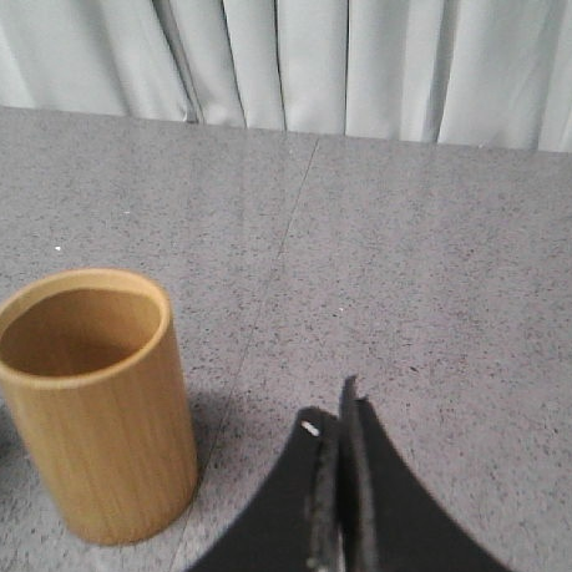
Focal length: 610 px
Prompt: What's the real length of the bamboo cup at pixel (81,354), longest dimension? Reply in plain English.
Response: Measured along its longest side, the bamboo cup at pixel (81,354) is about 14.7 cm.

